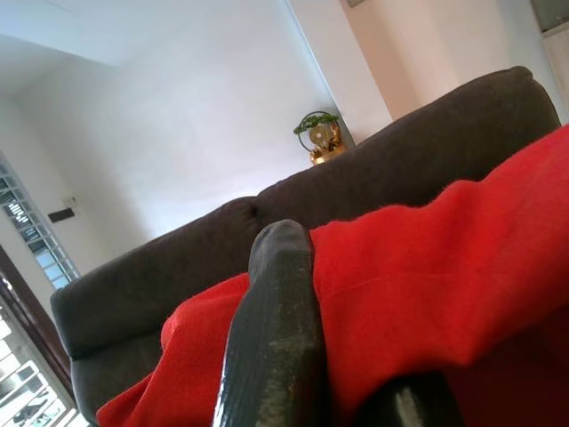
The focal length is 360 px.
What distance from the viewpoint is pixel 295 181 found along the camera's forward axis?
85.9 centimetres

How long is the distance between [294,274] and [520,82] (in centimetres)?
96.1

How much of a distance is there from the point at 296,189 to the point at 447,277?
0.788m

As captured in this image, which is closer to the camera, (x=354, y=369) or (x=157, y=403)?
(x=354, y=369)

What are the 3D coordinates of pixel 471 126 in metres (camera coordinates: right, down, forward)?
(0.411, -0.190, 0.794)

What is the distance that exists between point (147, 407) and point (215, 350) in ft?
0.059

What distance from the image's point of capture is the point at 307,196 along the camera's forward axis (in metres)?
0.830

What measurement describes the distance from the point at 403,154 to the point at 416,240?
2.572 feet

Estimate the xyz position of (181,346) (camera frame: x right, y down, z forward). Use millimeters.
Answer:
(-24, 30, 81)

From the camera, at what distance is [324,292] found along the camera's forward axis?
5.9 centimetres

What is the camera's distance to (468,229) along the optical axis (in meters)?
0.067

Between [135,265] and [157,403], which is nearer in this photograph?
[157,403]

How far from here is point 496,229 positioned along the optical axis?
0.064m

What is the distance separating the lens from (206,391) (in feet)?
0.243

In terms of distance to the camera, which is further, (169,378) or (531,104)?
(531,104)

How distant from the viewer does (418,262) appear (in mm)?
62

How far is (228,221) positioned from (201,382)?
0.822 metres

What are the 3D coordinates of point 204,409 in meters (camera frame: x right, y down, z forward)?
(-0.017, 0.040, 0.072)

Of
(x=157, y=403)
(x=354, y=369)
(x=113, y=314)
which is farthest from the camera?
(x=113, y=314)

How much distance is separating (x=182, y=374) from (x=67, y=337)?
44.01 inches

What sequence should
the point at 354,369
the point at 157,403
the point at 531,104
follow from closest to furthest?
the point at 354,369, the point at 157,403, the point at 531,104

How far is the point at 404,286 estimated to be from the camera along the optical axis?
59 mm

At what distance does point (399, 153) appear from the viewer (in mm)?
803
